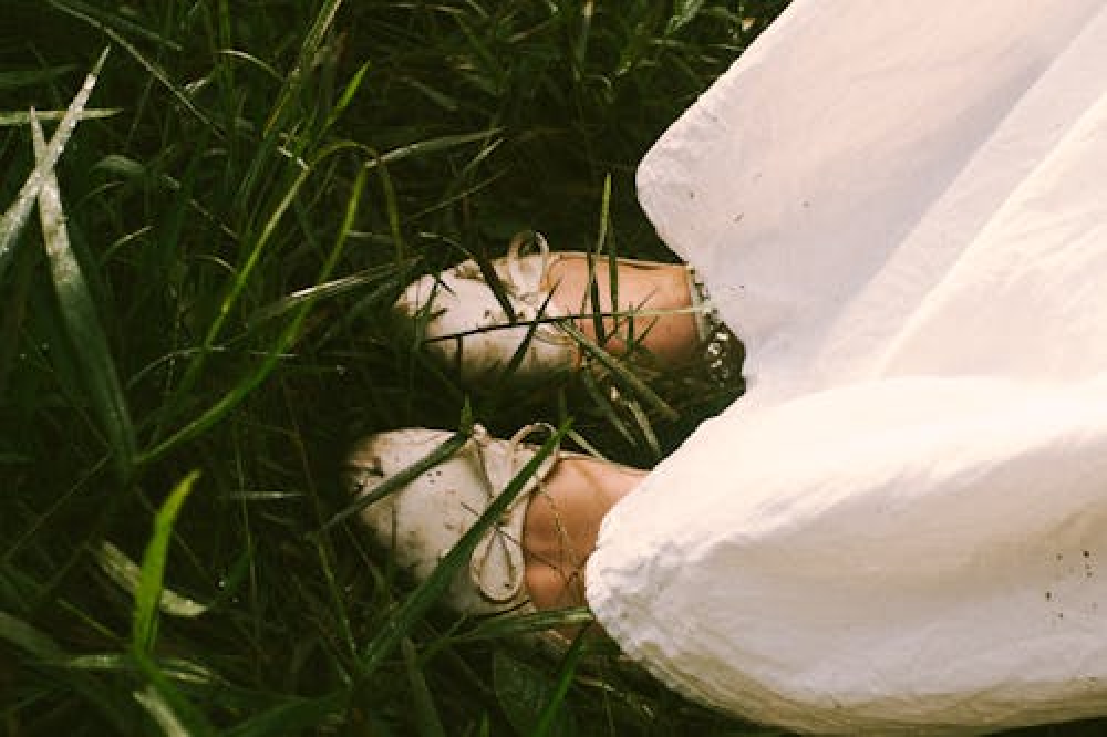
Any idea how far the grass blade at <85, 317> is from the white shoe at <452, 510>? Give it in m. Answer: 0.298m
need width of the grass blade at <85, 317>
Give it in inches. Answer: 0.5in
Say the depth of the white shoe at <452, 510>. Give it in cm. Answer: 128.1cm
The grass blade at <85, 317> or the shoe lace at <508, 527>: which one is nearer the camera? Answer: the grass blade
